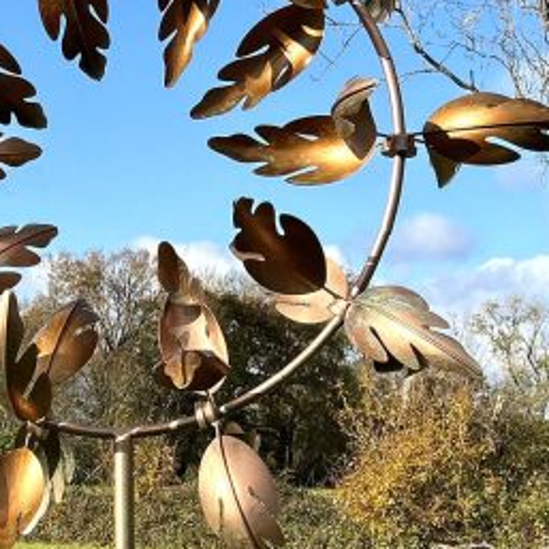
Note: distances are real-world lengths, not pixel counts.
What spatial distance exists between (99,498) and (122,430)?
53.7ft

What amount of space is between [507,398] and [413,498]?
7.03 feet

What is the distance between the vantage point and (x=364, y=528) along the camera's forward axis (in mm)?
16888

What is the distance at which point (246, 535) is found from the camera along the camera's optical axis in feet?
6.14

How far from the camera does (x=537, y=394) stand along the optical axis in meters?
18.2

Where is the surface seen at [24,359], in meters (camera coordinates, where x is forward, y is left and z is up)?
(1.91, 0.39, -0.13)

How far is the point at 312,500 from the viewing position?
1791 cm

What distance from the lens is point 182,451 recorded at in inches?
814

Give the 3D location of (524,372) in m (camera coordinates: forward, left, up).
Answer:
(19.67, -3.77, -1.49)

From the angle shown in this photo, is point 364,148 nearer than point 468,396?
Yes

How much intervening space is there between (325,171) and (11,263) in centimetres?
52

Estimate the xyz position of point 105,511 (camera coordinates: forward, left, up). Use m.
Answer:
(17.67, 2.39, -3.37)

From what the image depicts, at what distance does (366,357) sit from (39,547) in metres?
14.9

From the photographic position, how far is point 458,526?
1663cm

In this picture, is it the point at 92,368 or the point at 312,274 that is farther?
the point at 92,368

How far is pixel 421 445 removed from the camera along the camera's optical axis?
16605 mm

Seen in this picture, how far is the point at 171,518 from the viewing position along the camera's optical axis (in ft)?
57.6

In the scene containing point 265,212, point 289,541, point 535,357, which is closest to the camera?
point 265,212

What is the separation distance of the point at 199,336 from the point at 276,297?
153 millimetres

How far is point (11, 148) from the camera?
196 cm

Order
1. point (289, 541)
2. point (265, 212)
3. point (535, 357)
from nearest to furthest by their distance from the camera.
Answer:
1. point (265, 212)
2. point (289, 541)
3. point (535, 357)

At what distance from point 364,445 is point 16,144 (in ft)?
51.9

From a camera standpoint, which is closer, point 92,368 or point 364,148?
point 364,148
